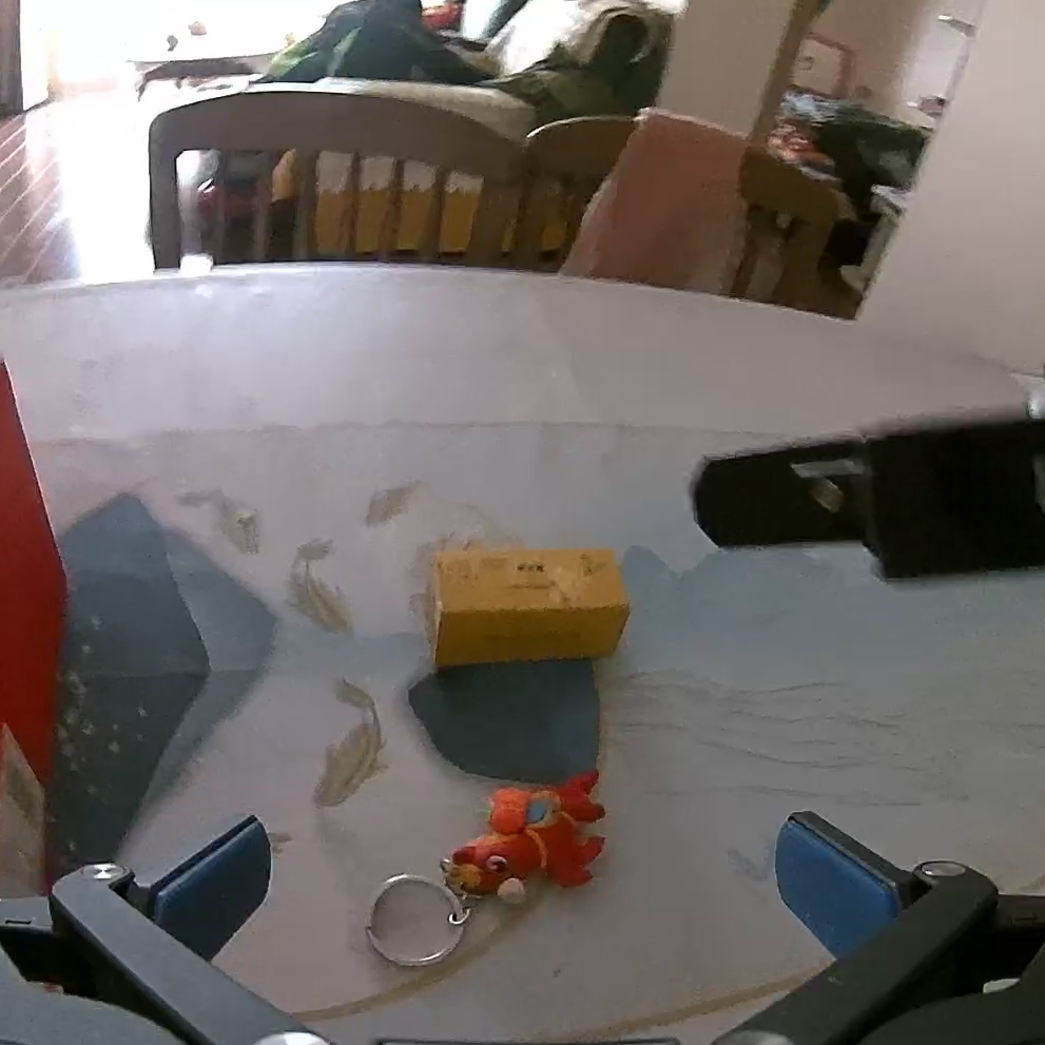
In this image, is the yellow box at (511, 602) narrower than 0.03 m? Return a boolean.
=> false
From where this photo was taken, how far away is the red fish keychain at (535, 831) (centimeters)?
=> 24.2
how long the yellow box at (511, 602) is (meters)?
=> 0.071
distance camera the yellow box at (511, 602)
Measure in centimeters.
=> 27.6
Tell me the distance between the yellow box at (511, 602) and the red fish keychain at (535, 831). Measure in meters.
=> 0.081
